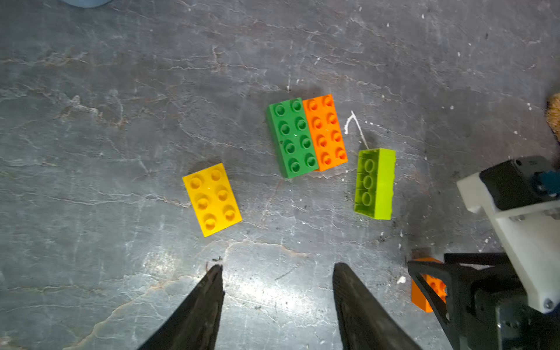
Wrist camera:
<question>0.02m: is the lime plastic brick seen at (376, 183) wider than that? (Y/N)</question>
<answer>Y.</answer>
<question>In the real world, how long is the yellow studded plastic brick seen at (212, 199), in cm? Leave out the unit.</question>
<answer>4.8</answer>
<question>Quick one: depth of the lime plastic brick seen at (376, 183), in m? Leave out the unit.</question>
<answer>0.189</answer>
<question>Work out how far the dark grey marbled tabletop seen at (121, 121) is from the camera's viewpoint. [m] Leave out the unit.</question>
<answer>0.157</answer>
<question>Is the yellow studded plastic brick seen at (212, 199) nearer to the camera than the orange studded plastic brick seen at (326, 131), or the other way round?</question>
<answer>yellow studded plastic brick</answer>
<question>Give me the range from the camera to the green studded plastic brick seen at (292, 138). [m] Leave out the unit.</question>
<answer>0.176</answer>
